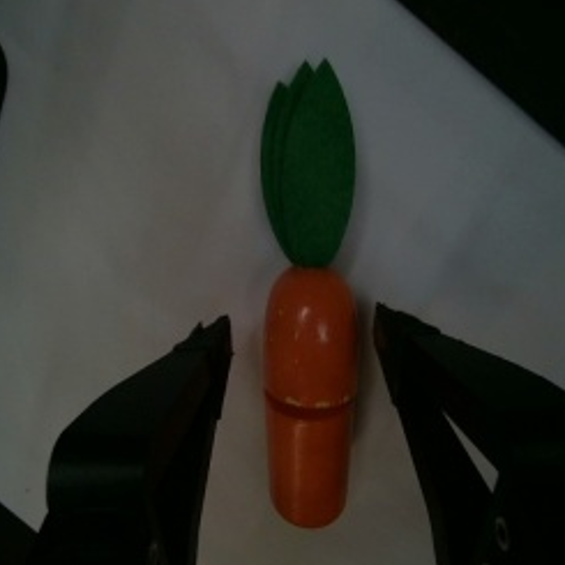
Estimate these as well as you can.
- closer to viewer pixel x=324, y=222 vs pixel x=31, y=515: pixel x=324, y=222
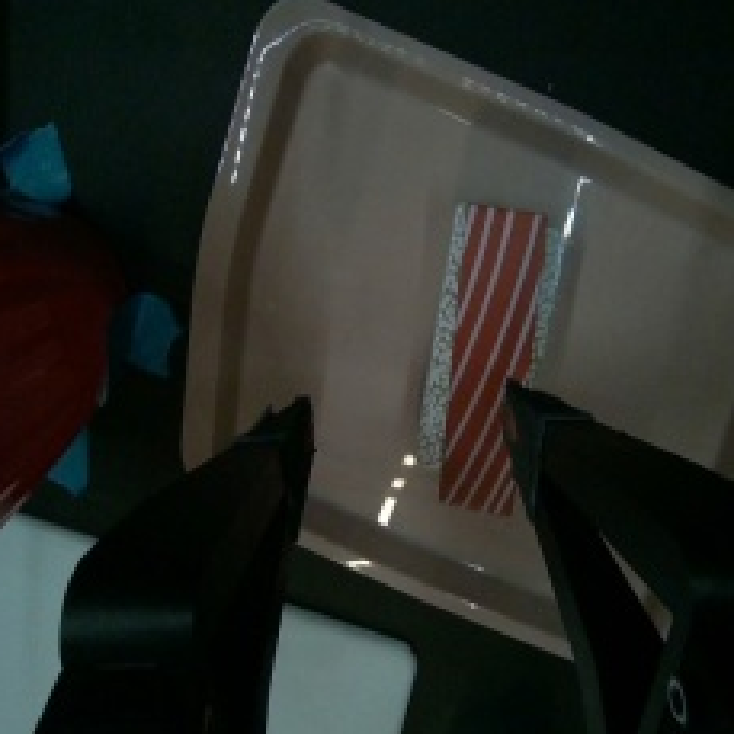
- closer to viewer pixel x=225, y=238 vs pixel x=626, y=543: pixel x=626, y=543
